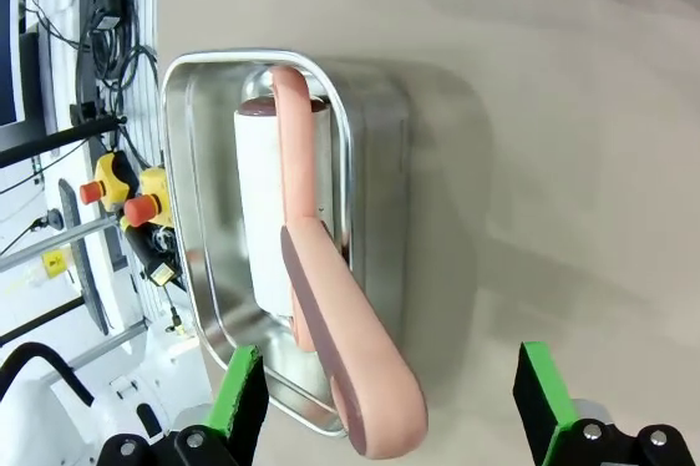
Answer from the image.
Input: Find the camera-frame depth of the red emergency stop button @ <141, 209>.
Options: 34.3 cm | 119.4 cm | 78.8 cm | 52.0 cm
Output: 52.0 cm
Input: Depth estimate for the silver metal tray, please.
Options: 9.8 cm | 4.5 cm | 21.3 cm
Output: 21.3 cm
